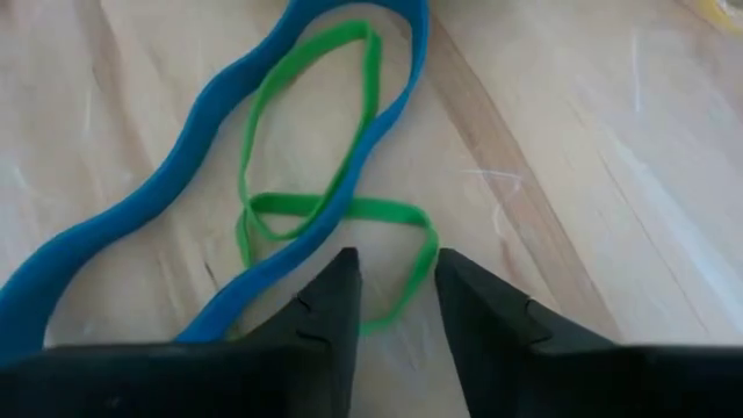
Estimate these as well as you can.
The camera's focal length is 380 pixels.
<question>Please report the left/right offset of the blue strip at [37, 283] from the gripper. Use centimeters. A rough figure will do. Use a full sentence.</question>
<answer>To be in line with the blue strip at [37, 283], the fingertips should slide 10 centimeters to the left.</answer>
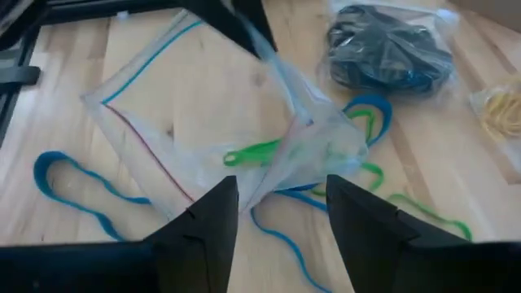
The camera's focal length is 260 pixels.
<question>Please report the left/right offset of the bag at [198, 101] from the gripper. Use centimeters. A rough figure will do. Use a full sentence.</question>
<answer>To be in line with the bag at [198, 101], the fingertips should slide 8 centimeters to the left.</answer>
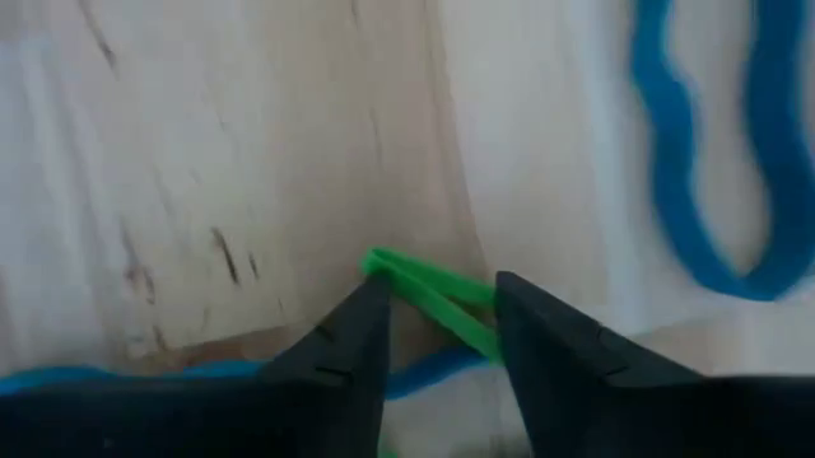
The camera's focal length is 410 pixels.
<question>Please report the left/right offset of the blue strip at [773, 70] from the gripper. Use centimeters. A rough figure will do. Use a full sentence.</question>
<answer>To be in line with the blue strip at [773, 70], the fingertips should slide 10 centimeters to the right.</answer>
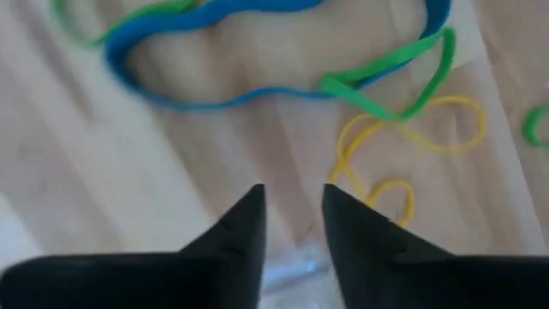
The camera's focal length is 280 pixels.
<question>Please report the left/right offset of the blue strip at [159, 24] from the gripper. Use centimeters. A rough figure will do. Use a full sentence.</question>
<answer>To be in line with the blue strip at [159, 24], the fingertips should slide 7 centimeters to the left.</answer>
